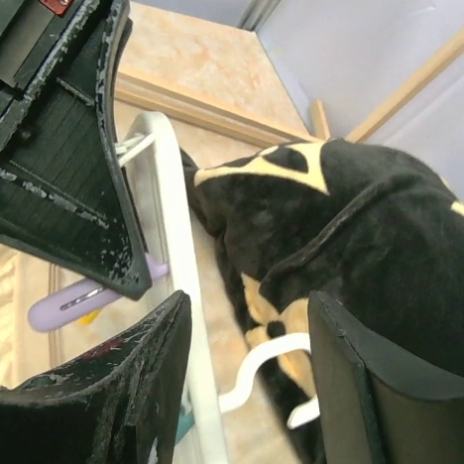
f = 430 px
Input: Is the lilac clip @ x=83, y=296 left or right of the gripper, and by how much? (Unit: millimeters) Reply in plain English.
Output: To line the gripper up with the lilac clip @ x=83, y=296, it needs to move 75 mm to the left.
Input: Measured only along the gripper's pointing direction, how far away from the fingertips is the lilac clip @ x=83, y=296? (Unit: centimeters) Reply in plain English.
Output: The approach depth from the fingertips to the lilac clip @ x=83, y=296 is about 2.2 cm.
